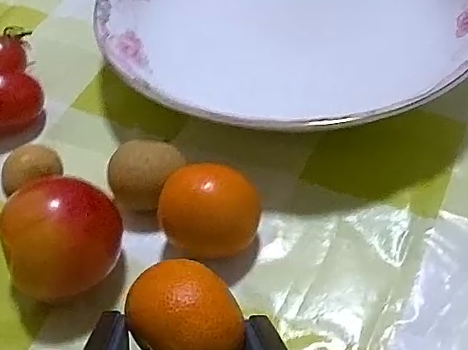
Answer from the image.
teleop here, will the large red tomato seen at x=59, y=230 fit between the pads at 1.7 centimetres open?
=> Nope
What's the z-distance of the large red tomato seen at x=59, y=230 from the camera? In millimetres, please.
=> 194
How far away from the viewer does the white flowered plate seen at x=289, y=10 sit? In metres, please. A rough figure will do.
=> 0.29
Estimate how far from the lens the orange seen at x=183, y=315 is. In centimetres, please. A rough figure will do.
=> 13
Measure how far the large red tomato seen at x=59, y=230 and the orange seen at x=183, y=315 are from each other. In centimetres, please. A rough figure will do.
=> 7
